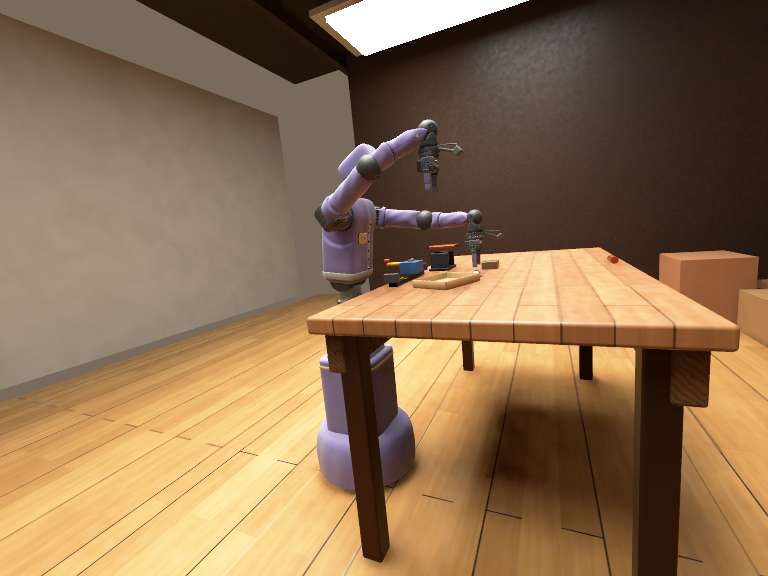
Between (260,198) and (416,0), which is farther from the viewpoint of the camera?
(260,198)

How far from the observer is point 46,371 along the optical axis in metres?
3.278

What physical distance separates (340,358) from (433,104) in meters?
4.378

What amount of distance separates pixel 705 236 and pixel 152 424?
5123 mm

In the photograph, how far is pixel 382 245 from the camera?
202.06 inches

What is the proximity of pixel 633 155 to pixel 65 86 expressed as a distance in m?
5.825

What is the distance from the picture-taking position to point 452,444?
164.9cm

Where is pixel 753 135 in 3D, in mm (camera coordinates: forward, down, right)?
(3335, -1449, 3510)

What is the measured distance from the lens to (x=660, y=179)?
144.89 inches

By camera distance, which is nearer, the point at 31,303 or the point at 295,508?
the point at 295,508

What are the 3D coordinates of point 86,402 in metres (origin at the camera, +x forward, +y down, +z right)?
(2.555, 0.833, -2.165)

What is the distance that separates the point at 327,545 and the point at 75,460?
61.13 inches

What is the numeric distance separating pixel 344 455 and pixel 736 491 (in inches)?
55.08

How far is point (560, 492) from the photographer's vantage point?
4.268ft

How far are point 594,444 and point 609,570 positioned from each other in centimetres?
63.1

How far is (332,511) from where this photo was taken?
1.316 metres

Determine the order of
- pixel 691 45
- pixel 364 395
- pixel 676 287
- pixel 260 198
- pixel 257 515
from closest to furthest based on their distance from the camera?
1. pixel 364 395
2. pixel 257 515
3. pixel 676 287
4. pixel 691 45
5. pixel 260 198

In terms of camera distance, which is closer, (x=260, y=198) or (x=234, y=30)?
(x=234, y=30)

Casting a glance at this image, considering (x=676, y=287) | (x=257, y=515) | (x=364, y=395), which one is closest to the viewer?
(x=364, y=395)

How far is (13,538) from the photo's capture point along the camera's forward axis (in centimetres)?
133.4

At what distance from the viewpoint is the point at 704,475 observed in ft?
4.316

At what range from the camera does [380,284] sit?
17.261 ft

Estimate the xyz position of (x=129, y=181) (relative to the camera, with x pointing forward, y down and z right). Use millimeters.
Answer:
(3967, -1204, -2876)
